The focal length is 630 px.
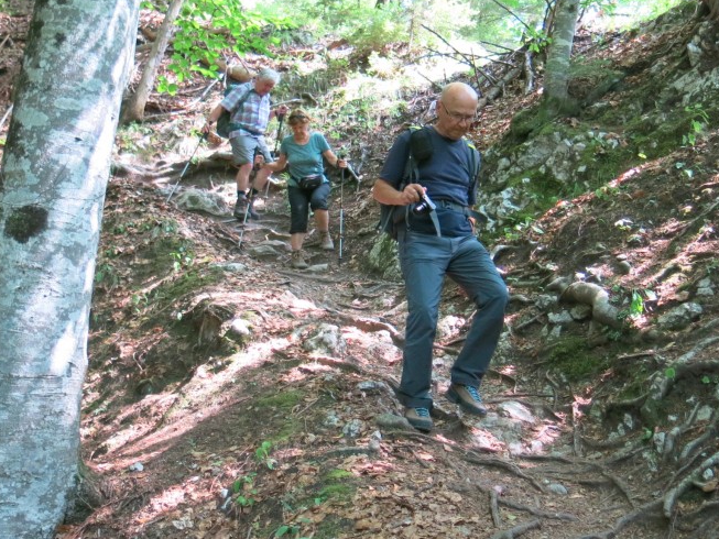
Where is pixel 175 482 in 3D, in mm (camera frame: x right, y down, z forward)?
(-1309, 1526, 4489)

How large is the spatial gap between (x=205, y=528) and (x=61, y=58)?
3.05m

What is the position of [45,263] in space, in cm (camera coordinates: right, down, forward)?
(-192, -3, 399)

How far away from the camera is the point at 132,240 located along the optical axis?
9.60 metres

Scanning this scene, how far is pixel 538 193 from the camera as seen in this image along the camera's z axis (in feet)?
27.4

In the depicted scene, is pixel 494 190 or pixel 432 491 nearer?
pixel 432 491

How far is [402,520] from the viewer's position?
3532 mm

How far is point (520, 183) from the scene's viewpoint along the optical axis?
339 inches

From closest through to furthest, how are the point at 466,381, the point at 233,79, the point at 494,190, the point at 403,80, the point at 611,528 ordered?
1. the point at 611,528
2. the point at 466,381
3. the point at 494,190
4. the point at 233,79
5. the point at 403,80

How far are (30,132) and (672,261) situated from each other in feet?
17.5

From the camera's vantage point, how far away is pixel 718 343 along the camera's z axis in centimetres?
466

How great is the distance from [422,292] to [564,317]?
2.31m

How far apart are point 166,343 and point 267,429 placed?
2.81 m

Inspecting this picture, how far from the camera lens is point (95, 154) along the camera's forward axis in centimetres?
413

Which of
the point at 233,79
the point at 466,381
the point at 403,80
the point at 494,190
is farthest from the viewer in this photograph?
the point at 403,80

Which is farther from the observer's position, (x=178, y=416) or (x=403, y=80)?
(x=403, y=80)

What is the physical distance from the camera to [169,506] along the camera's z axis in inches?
167

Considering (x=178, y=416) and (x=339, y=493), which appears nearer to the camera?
(x=339, y=493)

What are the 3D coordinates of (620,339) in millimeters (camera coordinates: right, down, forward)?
(2338, 626, 5457)

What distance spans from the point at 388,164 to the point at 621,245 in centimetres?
318

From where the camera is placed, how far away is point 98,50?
160 inches

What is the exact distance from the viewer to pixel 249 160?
33.7 ft

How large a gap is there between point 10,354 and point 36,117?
1.45 m
